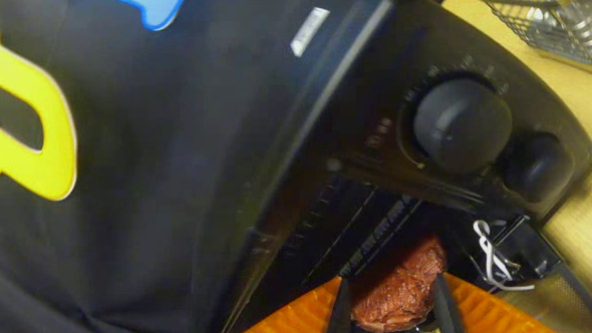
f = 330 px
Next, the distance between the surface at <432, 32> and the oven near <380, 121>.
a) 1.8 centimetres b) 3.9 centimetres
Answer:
b) 3.9 centimetres
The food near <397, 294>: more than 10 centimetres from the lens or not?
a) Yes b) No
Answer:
a) Yes
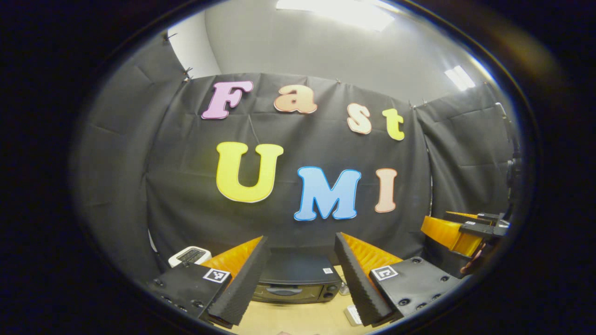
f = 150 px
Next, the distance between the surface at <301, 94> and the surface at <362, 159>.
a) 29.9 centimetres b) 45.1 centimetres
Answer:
b) 45.1 centimetres
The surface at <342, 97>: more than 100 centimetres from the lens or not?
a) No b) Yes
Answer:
a) No
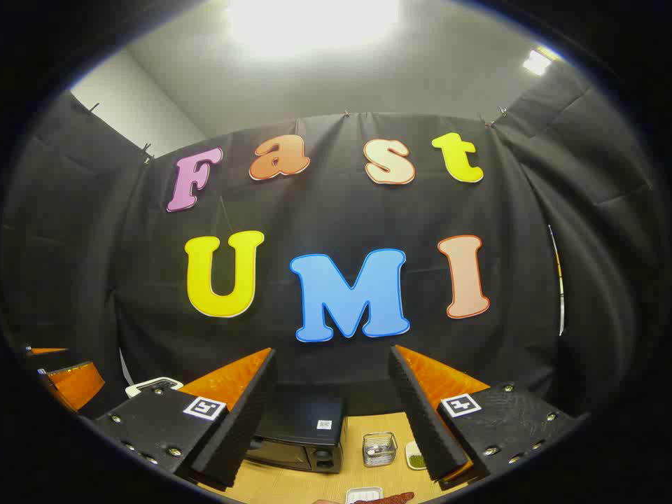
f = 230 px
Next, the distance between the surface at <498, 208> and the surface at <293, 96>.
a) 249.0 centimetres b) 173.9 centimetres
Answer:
b) 173.9 centimetres
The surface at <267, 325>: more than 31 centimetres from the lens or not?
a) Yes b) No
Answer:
a) Yes
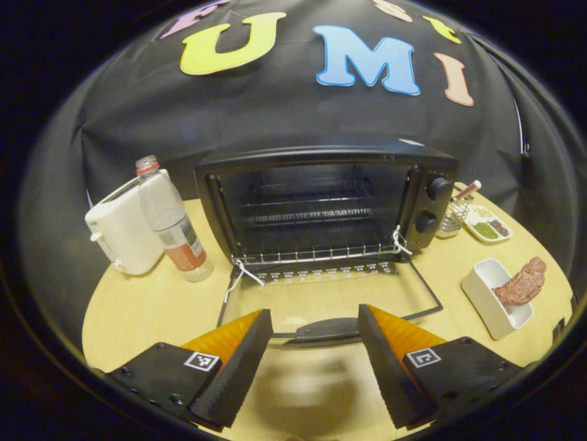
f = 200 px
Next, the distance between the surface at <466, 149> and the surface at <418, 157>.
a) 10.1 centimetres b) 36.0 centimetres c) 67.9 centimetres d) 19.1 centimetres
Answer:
c) 67.9 centimetres
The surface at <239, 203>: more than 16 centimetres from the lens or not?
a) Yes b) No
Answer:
a) Yes
